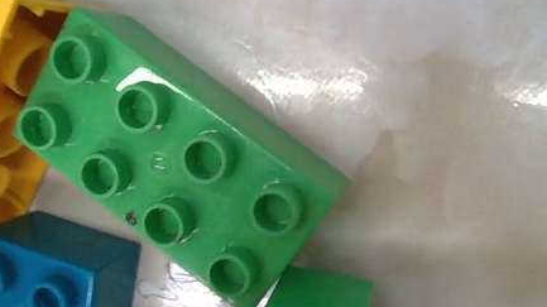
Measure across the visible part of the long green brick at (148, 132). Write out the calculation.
Actual size ≈ 6.0 cm
Endpoints: (50, 58), (299, 248)
Size in the image = √((299 − 50)² + (248 − 58)²) = 313 px
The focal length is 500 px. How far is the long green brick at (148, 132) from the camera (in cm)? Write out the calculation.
Depth = focal length × actual size / size in the image = 500 × 6.0 / 313 = 9.6 cm
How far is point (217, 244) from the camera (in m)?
0.097
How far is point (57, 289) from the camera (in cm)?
10.5
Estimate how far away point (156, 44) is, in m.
0.106
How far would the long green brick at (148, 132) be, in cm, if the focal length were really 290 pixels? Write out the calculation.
Depth = focal length × actual size / size in the image = 290 × 6.0 / 313 = 5.6 cm
